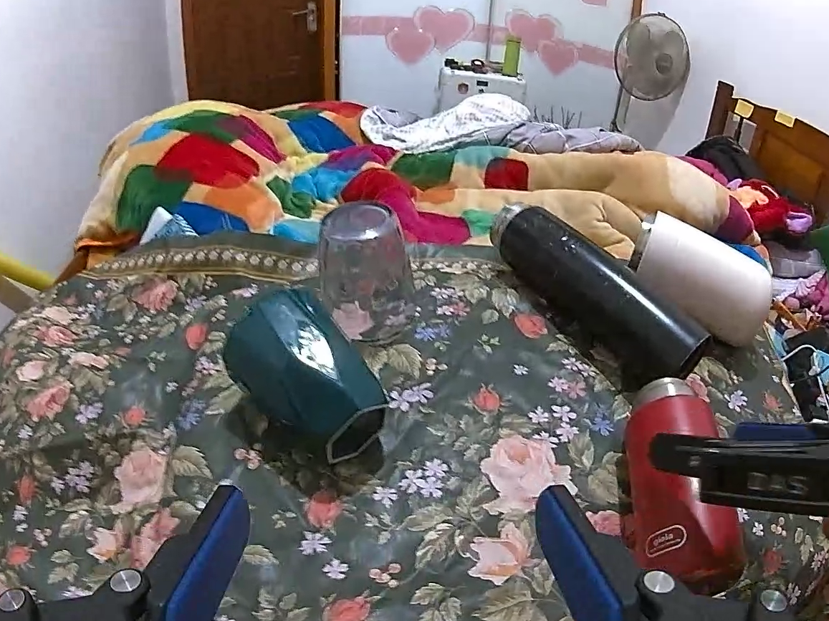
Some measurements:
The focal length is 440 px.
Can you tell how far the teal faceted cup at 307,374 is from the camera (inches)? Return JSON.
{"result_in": 8.6}
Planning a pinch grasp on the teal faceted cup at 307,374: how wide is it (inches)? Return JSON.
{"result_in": 2.4}
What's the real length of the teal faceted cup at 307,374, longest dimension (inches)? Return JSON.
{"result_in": 4.3}
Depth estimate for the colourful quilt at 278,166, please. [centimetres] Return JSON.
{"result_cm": 71.6}
